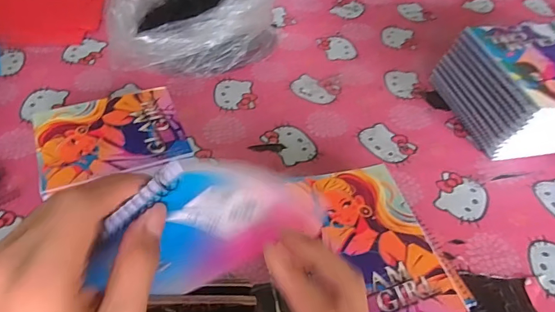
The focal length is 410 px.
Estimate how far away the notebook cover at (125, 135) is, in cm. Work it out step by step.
Edge pixels: (37, 162), (179, 121)
Real span ≈ 20.5 cm
Span in pixels = √((179 − 37)² + (162 − 121)²) = 148 px
Distance = focal length × real span / span in pixels = 410 × 20.5 / 148 = 56.8 cm
